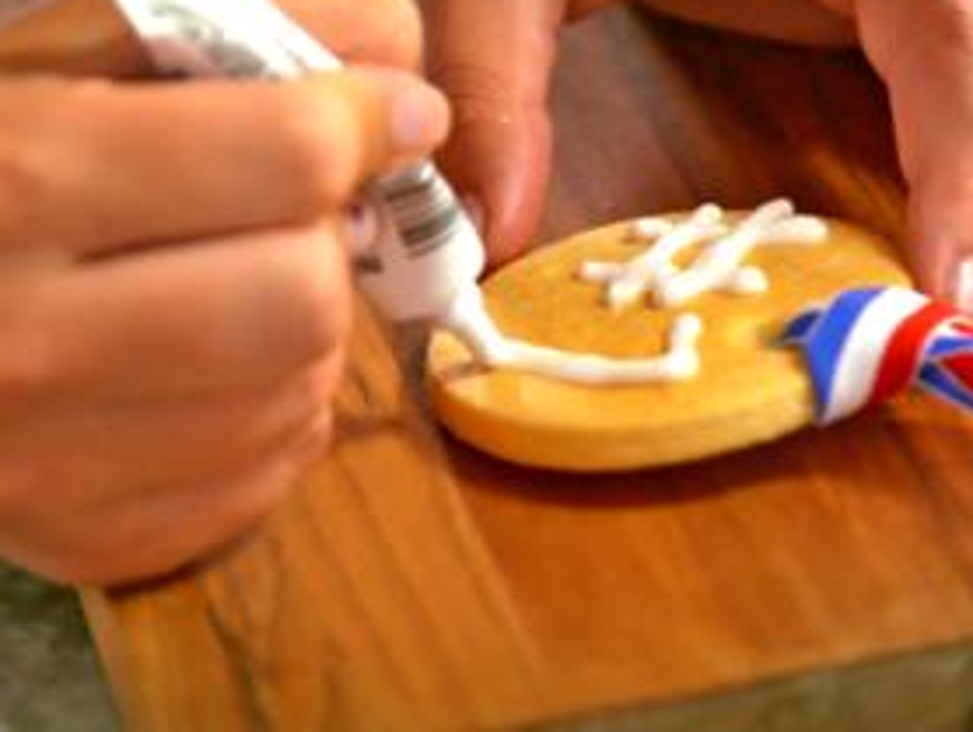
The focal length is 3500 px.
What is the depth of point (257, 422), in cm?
53.3
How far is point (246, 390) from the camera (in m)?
0.53
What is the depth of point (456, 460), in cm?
58.3
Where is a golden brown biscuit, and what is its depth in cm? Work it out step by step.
Position in the image: (638, 330)
Opposite edges: (435, 404), (908, 278)
Apparent size = √((908 − 435)² + (404 − 278)²) = 489 px
Physical size ≈ 8.0 cm
Depth = focal length × physical size / apparent size = 3500 × 8.0 / 489 = 57.3 cm
